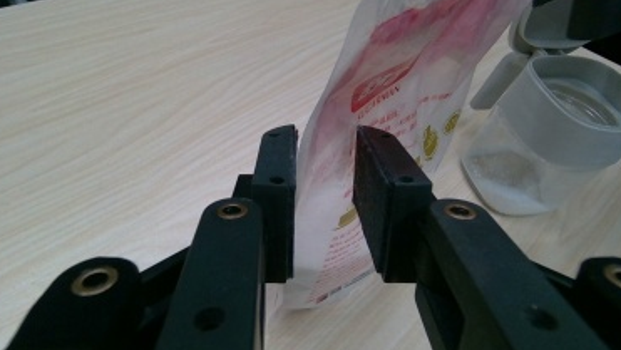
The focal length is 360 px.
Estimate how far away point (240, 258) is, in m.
0.061
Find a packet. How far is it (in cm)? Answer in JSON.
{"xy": [432, 19], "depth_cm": 10.0}
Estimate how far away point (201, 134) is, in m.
0.304
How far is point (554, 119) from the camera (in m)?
0.225
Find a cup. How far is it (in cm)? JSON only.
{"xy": [573, 116], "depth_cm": 21.9}
